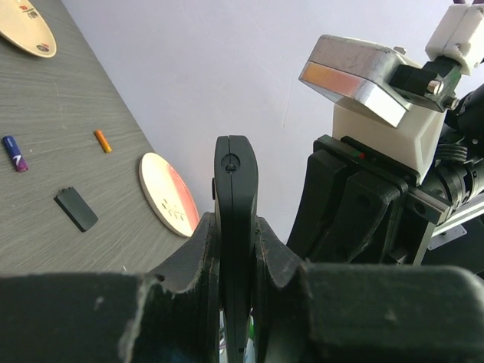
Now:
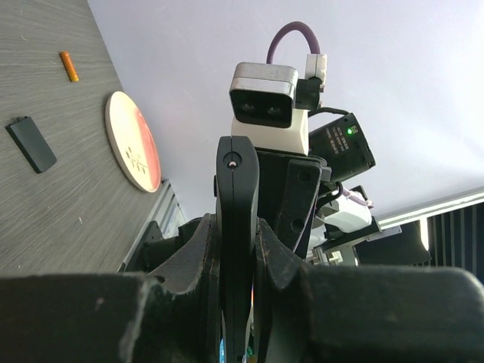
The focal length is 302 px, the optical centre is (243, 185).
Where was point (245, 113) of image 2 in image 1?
moved
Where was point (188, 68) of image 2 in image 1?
[206, 119]
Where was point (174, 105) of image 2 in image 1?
[201, 154]
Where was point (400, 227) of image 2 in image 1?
[462, 227]
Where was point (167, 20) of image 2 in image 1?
[181, 83]
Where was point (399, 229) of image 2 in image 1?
[462, 230]
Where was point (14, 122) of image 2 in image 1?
[60, 193]
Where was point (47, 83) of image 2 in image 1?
[85, 158]
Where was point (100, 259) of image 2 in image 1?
hidden
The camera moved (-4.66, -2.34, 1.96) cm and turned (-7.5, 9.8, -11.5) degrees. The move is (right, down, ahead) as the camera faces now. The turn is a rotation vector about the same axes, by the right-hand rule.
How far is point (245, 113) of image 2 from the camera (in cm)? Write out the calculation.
In image 1: it moved, so can't triangulate
Depth by eye ≈ 20.9 cm
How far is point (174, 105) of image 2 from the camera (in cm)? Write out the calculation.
In image 1: (201, 154)
Lens distortion: small
Corrected for the turn = (201, 154) rotated by (7.5, -9.8, 11.5) degrees = (157, 98)
Parallax in x = 157 - 174 = -17 px
Pixels from centre = 157 - 243 = -86 px
Depth = (focal length × move right - pixels from centre × move ahead) / parallax = (302 × (-4.66) - (-86) × 1.96) / (-17) = (-1407.32 - (-168.56)) / (-17) = -1238.76 / (-17) = 72.9 cm
